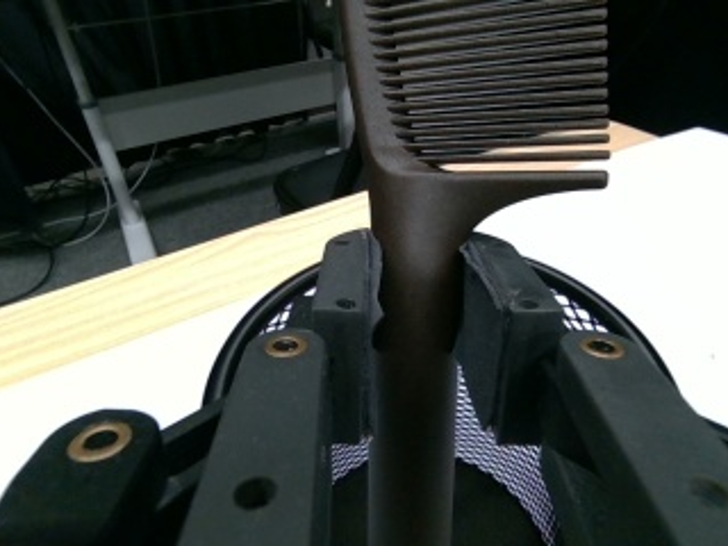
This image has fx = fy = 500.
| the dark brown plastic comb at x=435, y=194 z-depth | 0.096 m |
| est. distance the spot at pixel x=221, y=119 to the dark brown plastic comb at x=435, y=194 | 1.560 m |
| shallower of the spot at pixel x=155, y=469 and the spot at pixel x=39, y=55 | the spot at pixel x=155, y=469 |
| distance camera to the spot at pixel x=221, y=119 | 1.520 m |
